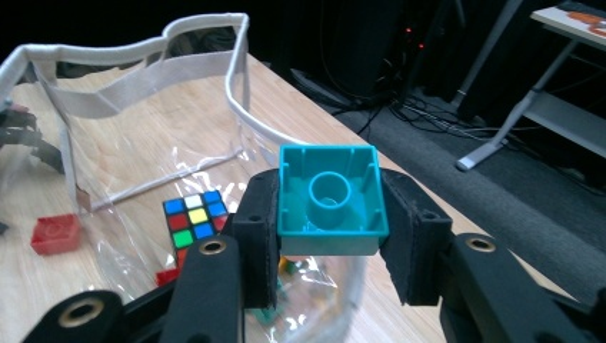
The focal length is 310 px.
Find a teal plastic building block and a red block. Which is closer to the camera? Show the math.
Teal plastic building block: at (330, 206), depth ≈ 9.2 cm
Red block: at (56, 236), depth ≈ 29.4 cm
Comparison: 9.2 < 29.4
Answer: teal plastic building block
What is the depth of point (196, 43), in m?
0.285
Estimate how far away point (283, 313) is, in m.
0.300
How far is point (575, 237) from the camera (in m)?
1.387
